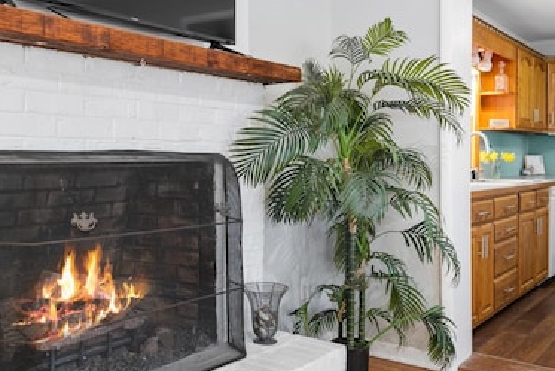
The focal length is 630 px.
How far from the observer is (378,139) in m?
3.07

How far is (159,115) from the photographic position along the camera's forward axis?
2445 millimetres

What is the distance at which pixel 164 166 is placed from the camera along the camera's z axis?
2.46 meters

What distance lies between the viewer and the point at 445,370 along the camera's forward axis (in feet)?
10.8

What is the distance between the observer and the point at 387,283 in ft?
10.8

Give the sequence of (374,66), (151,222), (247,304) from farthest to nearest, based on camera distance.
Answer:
(374,66), (247,304), (151,222)

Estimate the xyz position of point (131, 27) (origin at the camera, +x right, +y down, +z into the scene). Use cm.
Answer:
(-55, -59, 236)

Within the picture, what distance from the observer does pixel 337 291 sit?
3.07 m

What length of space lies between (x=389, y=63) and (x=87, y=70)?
5.85 feet

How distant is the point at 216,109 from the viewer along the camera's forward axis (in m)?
2.74

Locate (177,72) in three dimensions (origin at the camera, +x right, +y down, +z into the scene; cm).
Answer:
(-40, -45, 252)

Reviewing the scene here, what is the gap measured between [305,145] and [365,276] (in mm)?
764

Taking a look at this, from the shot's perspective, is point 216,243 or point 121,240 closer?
point 121,240

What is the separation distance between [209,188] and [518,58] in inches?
166

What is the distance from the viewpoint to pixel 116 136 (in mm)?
2257

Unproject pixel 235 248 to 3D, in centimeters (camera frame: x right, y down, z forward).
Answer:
(-18, 27, 272)

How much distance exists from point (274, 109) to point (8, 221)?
54.1 inches

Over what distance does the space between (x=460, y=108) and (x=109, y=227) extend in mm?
1755

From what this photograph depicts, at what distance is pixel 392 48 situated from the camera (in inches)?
124

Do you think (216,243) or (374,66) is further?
(374,66)

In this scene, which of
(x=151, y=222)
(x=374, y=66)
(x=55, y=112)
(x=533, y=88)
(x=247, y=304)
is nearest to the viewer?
(x=55, y=112)

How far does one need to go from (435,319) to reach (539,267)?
105 inches

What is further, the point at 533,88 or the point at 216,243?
the point at 533,88
